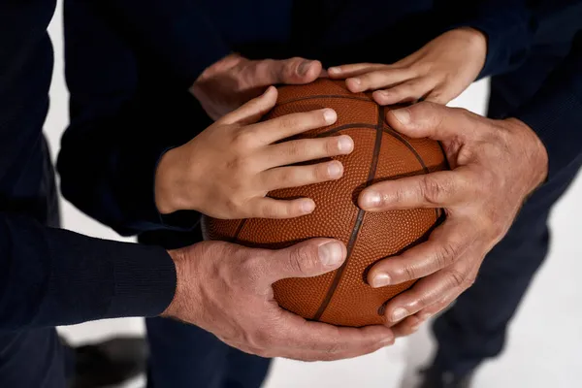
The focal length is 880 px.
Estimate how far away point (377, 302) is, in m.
0.847
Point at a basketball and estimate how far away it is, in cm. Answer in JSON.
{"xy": [343, 209], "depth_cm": 81.5}
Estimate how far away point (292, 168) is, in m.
0.795
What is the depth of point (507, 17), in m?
0.993
